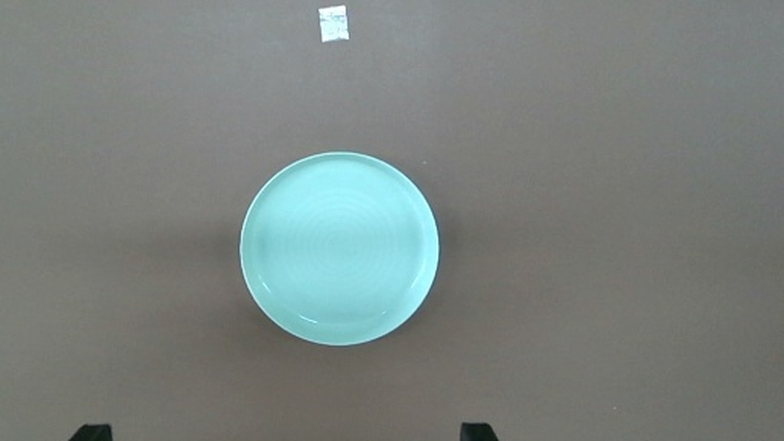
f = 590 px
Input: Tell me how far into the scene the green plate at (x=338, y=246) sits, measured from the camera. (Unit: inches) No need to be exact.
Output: 22 in
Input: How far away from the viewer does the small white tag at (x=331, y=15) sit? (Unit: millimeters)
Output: 524 mm
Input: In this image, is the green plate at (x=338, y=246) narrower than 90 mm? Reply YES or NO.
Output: NO
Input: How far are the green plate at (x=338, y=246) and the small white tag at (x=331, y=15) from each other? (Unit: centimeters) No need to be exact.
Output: 21 cm
